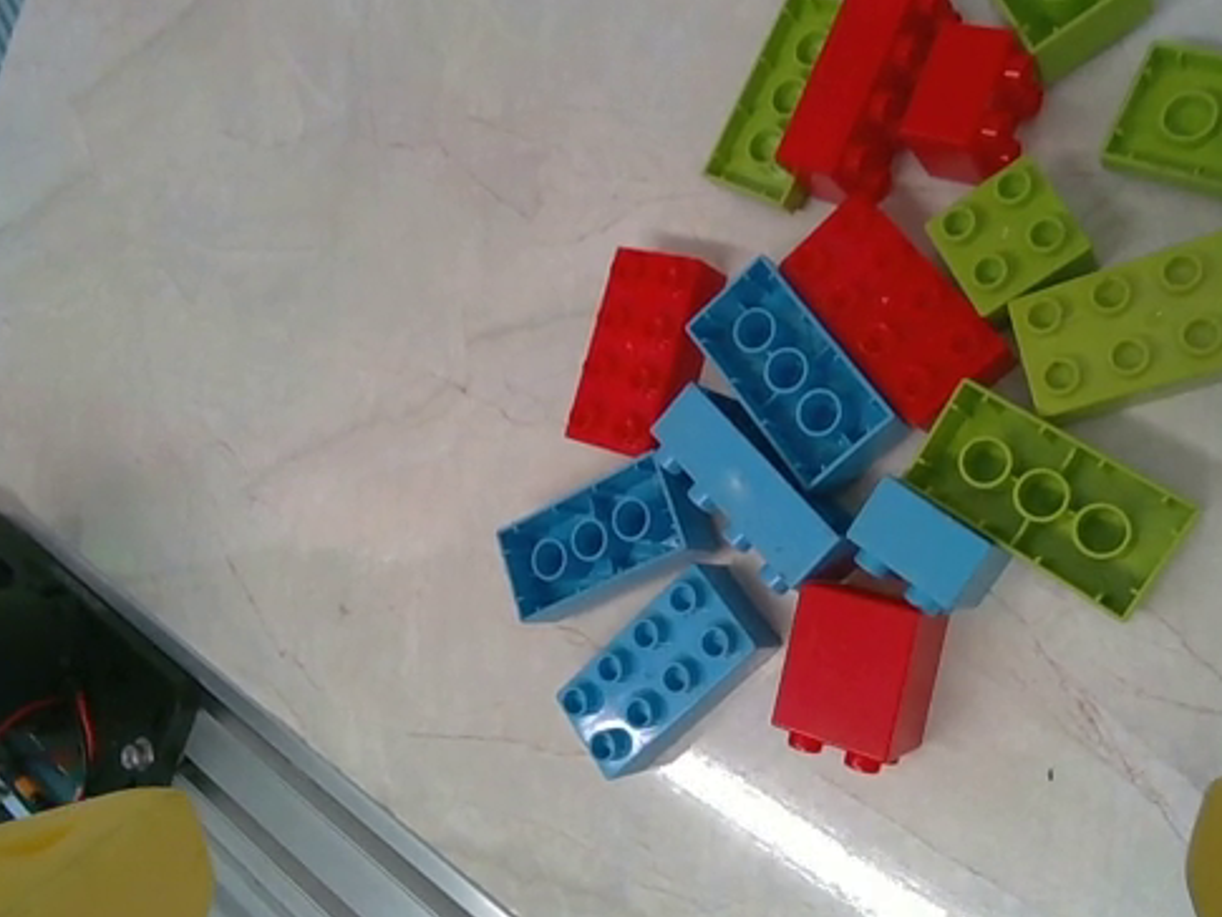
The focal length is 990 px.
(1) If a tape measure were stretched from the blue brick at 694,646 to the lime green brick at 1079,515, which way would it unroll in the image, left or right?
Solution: right
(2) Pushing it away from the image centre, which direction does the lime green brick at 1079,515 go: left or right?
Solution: right
